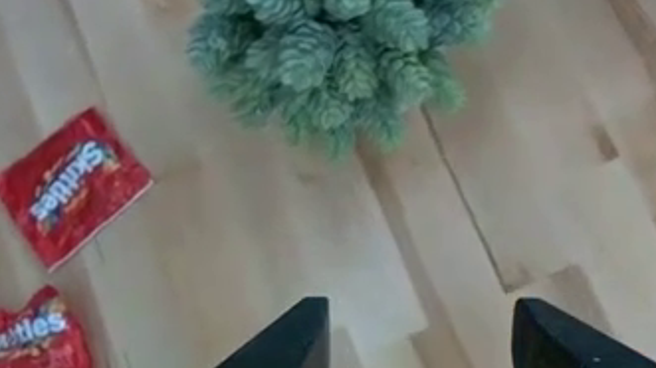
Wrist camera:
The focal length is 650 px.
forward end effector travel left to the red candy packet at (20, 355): 22.5 cm
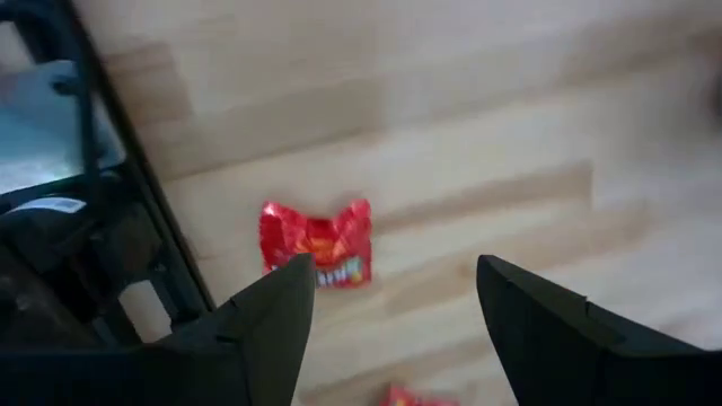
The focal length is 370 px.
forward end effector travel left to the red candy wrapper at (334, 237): 10.6 cm
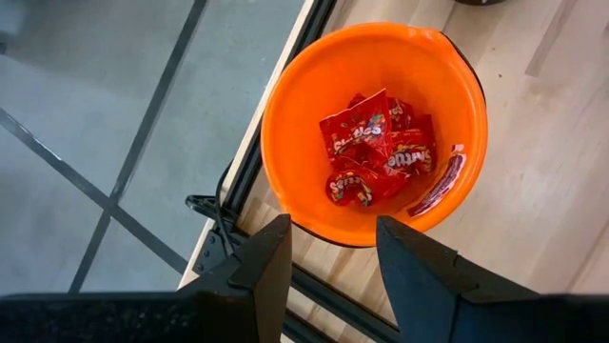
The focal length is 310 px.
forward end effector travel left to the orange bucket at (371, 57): 18.1 cm
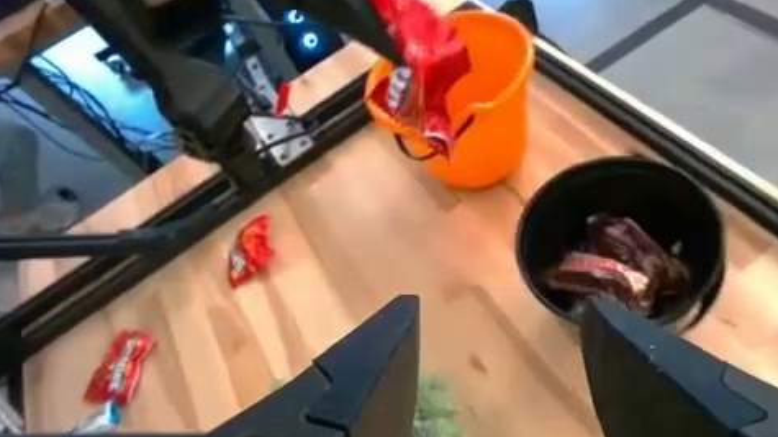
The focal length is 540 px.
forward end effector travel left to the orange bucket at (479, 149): 41.3 cm
